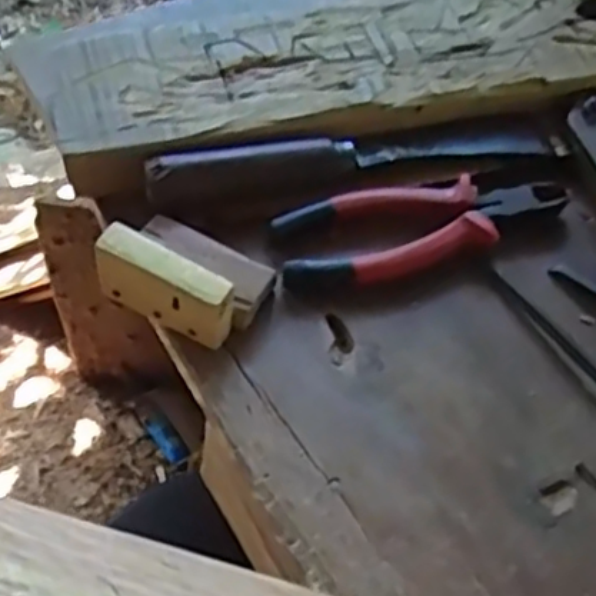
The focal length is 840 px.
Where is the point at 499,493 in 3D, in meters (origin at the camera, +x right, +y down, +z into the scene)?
(0.103, 0.101, 0.430)

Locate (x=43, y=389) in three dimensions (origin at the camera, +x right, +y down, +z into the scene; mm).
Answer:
(-415, 149, 1355)

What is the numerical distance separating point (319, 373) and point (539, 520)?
138 mm

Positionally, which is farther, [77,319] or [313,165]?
[77,319]

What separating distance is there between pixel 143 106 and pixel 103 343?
76.1cm

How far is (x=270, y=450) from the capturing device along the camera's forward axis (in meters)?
0.434

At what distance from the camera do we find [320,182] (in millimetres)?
522

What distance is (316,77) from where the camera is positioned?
55.1 cm

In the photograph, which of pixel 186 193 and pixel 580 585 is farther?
pixel 186 193

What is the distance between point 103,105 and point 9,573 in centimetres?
29.0

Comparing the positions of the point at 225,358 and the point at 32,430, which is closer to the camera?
the point at 225,358

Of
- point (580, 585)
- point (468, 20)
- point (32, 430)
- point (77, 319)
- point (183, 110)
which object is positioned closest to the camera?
point (580, 585)

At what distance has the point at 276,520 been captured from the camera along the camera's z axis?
16.45 inches

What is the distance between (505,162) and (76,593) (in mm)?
376

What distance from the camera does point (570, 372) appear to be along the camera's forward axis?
1.559ft

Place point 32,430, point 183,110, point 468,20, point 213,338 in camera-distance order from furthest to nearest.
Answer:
point 32,430 → point 468,20 → point 183,110 → point 213,338

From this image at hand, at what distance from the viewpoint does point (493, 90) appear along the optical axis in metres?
0.558

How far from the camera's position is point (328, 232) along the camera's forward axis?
0.510 m

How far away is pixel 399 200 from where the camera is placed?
1.705 feet

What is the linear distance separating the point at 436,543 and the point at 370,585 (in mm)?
40

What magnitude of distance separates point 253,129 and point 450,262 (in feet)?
0.472

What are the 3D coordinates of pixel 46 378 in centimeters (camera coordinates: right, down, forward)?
(-41.6, 13.2, 137.6)

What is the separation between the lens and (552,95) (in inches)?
22.27
